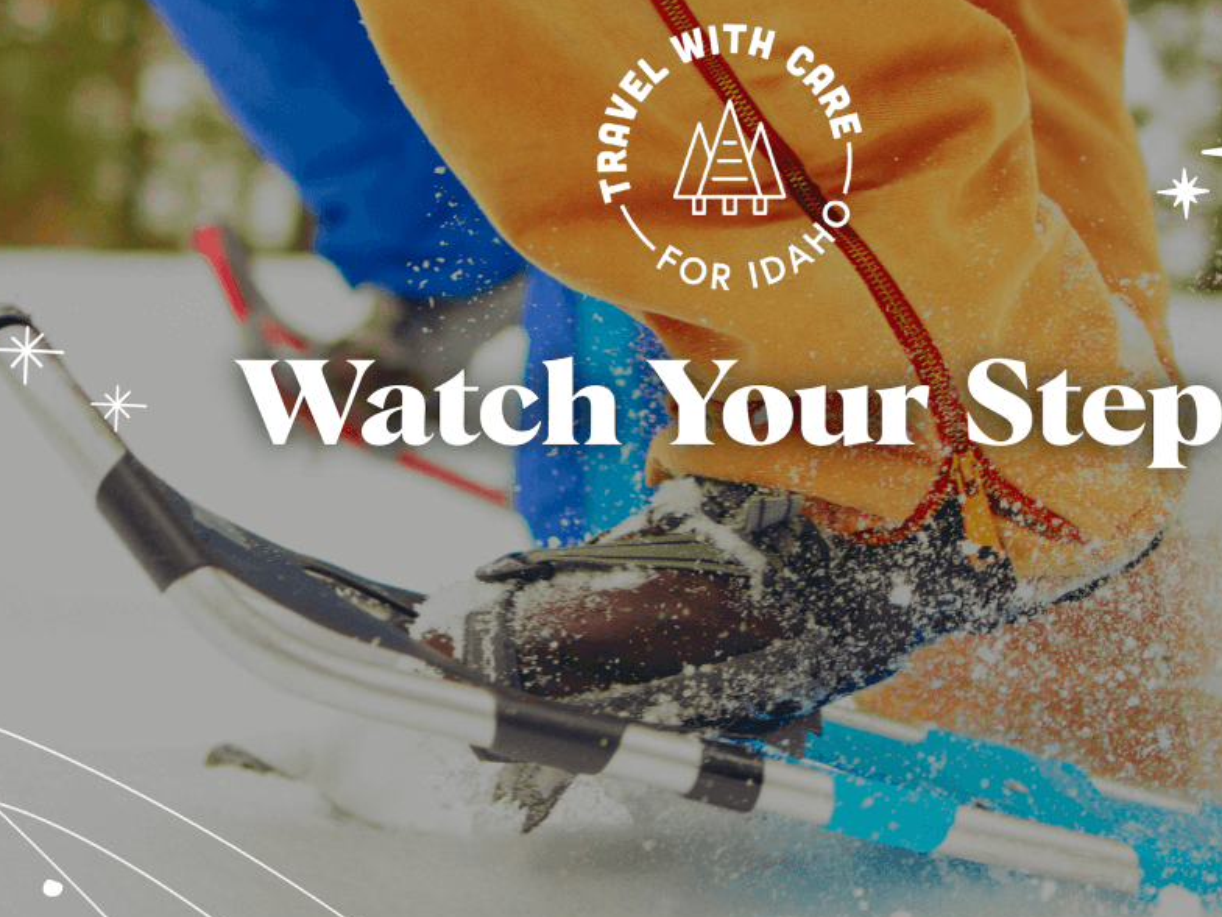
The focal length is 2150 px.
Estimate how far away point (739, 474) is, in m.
0.89
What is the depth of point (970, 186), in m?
0.86
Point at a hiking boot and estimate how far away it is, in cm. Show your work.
Pixel: (739, 604)
Opposite edges: (413, 629), (1154, 540)
Span in pixels = √((1154 − 413)² + (629 − 540)²) = 746 px
Real span ≈ 30.4 cm
Distance from the camera = focal length × real span / span in pixels = 2150 × 30.4 / 746 = 87.6 cm
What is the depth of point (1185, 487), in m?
0.98
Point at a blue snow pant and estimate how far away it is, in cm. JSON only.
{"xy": [320, 58], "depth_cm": 115.7}
